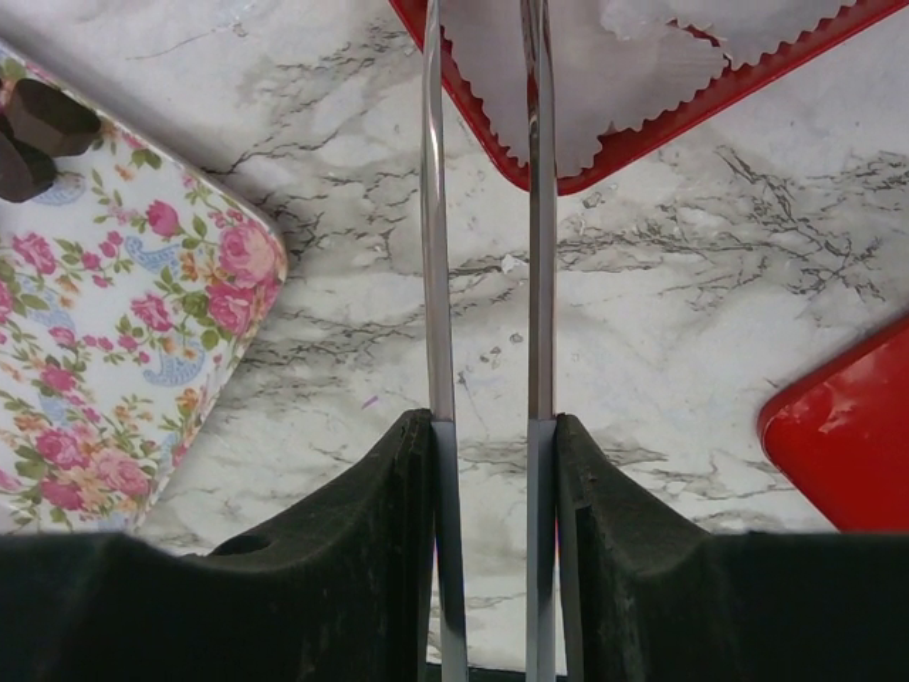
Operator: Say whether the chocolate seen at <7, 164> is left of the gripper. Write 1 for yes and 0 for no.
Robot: 1
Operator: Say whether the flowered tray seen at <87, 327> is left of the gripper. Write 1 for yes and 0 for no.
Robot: 1
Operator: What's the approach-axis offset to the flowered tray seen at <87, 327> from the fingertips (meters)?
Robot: 0.114
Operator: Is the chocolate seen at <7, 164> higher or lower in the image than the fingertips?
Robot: higher
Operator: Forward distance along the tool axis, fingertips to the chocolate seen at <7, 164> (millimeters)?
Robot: 121
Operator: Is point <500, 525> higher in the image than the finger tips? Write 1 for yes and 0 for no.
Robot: 0
